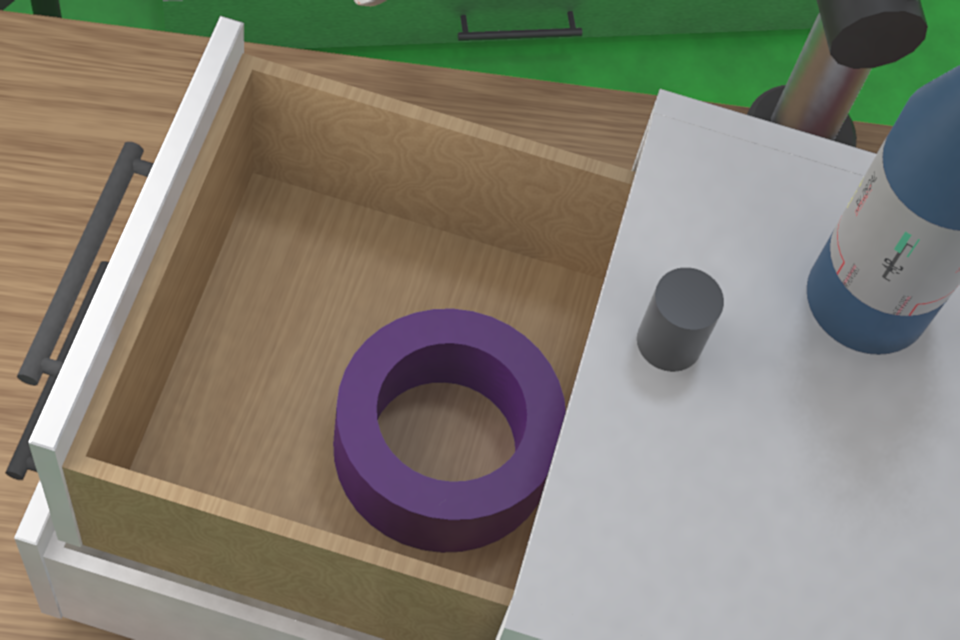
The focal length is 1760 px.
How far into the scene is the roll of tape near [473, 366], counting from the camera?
approx. 91.6 centimetres

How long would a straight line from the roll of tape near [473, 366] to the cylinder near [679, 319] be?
approx. 18.0 centimetres

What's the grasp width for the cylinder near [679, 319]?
approx. 2.9 centimetres

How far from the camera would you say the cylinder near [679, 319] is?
approx. 76.3 centimetres

